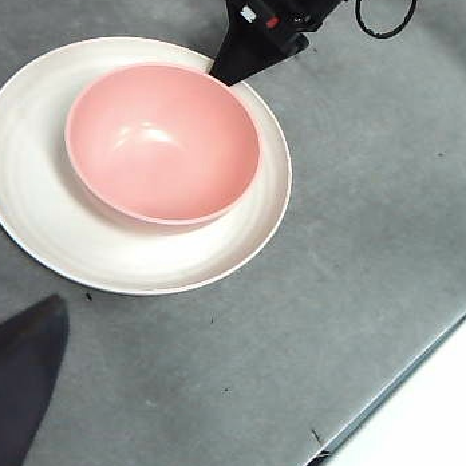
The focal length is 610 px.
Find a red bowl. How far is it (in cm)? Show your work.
Pixel: (162, 142)
Opposite edges: (66, 143), (259, 143)
Span in pixels = 259 - 66 = 193 px
Actual span ≈ 12.8 cm
Depth = focal length · actual span / span in pixels = 610 · 12.8 / 193 = 40.5 cm
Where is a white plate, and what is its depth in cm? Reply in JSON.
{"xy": [24, 202], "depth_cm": 37.6}
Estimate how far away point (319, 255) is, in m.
0.437
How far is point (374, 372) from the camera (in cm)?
39.9
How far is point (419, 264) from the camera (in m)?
0.461
